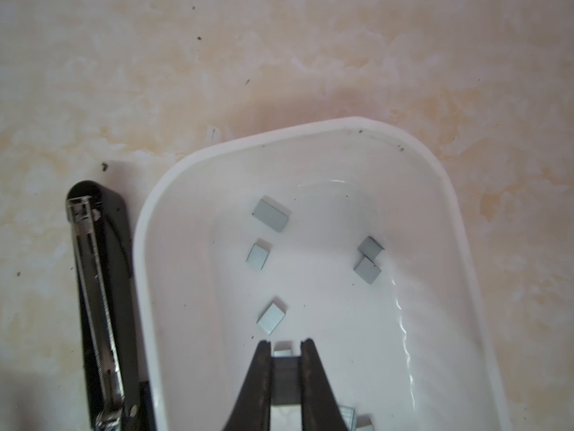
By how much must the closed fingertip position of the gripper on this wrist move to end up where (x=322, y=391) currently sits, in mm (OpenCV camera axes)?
(12, -4, -26)

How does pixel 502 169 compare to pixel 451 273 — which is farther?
pixel 502 169

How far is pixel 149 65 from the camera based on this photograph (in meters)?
0.19

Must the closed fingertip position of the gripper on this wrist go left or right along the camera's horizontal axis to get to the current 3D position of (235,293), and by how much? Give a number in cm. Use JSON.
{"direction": "left", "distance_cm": 3.5}

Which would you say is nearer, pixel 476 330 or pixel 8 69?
pixel 476 330

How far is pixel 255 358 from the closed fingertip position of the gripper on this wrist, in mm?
16

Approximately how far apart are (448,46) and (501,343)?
22.1 centimetres

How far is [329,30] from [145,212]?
19.2 centimetres

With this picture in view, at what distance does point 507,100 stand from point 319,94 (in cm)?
15.1

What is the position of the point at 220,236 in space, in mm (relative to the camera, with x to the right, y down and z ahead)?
(-50, 15, 180)

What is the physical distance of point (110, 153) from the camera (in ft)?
0.62

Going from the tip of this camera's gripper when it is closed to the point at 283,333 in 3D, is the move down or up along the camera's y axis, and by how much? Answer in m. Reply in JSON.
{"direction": "down", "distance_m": 0.030}

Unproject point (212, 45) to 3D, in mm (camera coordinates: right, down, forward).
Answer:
(-61, -129, 196)

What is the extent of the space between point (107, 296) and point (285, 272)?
0.390 ft

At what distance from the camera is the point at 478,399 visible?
0.407 ft

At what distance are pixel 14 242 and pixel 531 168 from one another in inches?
16.00

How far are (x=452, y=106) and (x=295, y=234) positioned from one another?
0.518 ft

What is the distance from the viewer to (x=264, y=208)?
0.18 m

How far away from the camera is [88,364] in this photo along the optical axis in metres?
0.15

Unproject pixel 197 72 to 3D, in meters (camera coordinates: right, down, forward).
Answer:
(-0.073, -0.108, 0.194)

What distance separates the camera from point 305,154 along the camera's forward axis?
0.450ft

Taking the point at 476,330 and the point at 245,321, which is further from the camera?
the point at 245,321

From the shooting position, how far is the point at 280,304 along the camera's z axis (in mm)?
177

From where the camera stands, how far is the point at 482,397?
0.12m

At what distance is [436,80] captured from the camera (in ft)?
0.65
